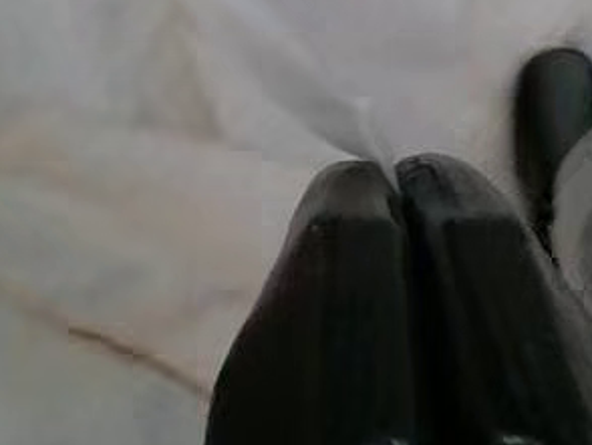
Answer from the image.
The surface at column 131, row 61 has a depth from the camera of 69 centimeters.
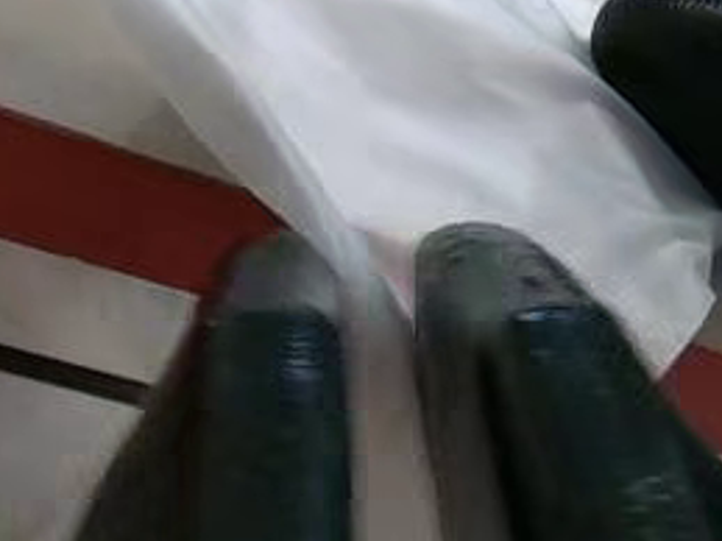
The surface at column 405, row 12 has a depth from the camera of 13 centimeters.
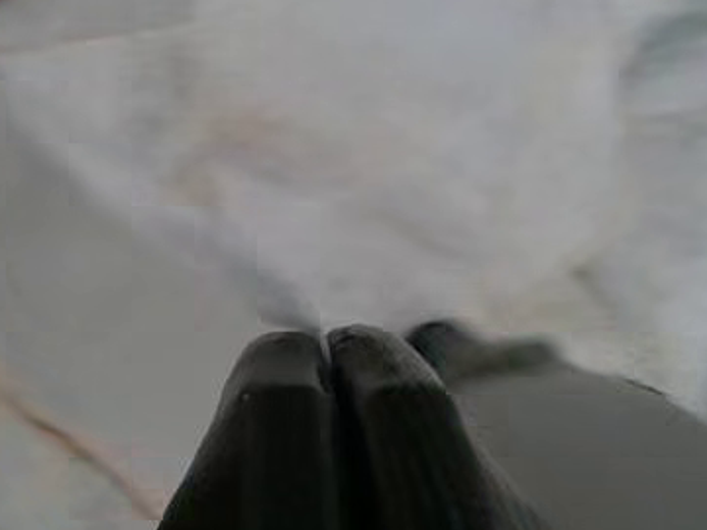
The surface at column 495, row 97 has a depth from the camera of 66 centimeters.
